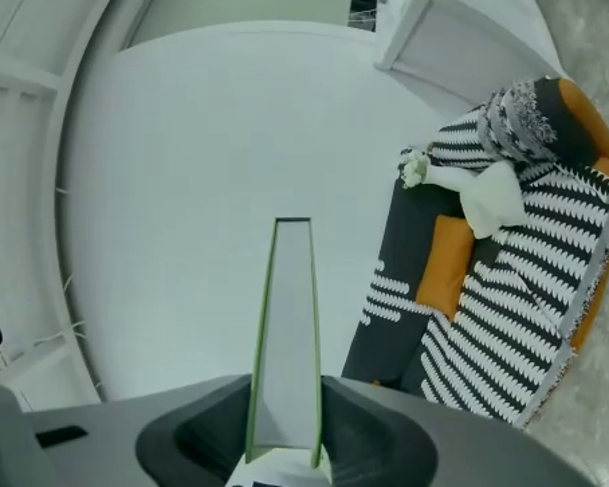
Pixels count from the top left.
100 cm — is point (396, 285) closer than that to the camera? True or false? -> True.
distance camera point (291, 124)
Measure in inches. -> About 32.4 in from the camera.
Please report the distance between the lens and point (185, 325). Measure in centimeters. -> About 97.2 cm.
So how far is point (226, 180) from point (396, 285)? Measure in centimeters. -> About 86.2 cm, straight-line.
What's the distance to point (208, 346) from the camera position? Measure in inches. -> It's roughly 38.7 in from the lens.
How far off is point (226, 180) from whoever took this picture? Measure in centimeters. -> Somewhere near 86.3 cm.
